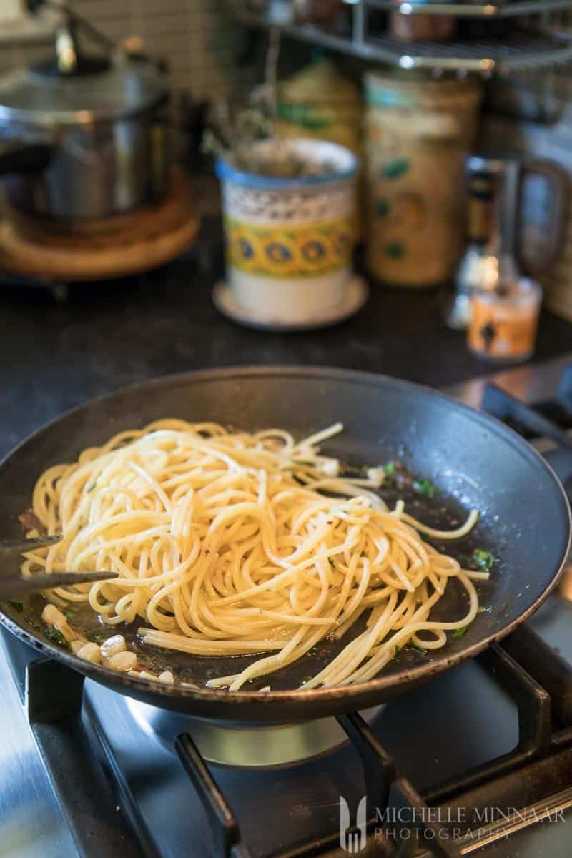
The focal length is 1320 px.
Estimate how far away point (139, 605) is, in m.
0.72
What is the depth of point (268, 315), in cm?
103.1
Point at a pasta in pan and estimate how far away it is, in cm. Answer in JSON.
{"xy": [246, 550], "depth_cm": 75.7}
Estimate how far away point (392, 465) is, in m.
0.84
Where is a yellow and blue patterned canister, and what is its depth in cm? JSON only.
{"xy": [291, 233], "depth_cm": 99.4}
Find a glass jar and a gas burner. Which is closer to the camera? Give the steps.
Glass jar: pixel (505, 321), depth ≈ 97.6 cm
Gas burner: pixel (248, 736), depth ≈ 69.8 cm
Compare the depths: 69.8 < 97.6
Closer: gas burner
